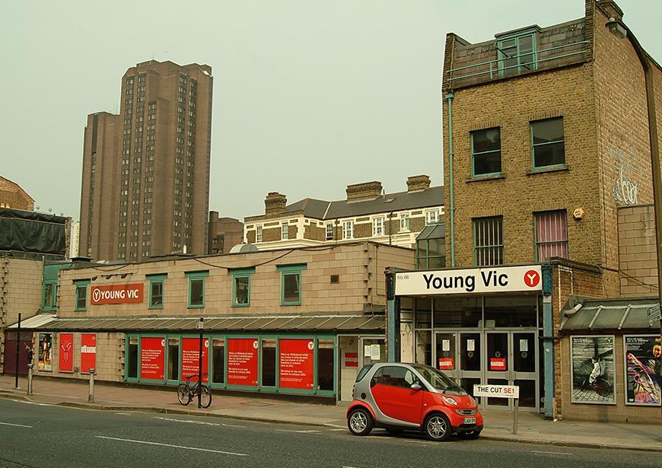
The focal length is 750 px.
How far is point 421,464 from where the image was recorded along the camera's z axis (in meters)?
13.0

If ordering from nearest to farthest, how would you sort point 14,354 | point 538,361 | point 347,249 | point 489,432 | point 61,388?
point 489,432 < point 538,361 < point 347,249 < point 61,388 < point 14,354

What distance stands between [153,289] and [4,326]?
1267 cm

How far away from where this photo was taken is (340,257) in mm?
28062

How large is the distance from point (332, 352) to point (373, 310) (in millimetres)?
2112

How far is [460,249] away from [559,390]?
669 centimetres

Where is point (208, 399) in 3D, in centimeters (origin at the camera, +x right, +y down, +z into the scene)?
(-420, 568, 2584)

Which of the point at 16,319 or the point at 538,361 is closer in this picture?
the point at 538,361

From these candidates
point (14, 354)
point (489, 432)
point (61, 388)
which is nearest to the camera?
point (489, 432)

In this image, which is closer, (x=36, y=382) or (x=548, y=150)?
(x=548, y=150)

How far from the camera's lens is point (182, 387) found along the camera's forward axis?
26.6 meters

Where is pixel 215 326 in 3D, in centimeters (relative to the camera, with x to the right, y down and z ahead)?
(-481, 384, 3133)

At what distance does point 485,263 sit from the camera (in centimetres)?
2592

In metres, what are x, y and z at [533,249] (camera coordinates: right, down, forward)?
(6.67, 0.50, 24.80)

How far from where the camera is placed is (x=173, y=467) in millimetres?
12391

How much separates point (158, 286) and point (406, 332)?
14.6 metres

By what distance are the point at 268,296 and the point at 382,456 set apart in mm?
16922

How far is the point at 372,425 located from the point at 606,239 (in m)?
10.6

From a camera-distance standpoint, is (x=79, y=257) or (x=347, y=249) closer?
(x=347, y=249)

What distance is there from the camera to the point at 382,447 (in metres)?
15.6

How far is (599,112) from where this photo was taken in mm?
24172

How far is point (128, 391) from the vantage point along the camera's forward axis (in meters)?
32.8

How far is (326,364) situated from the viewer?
89.2 ft
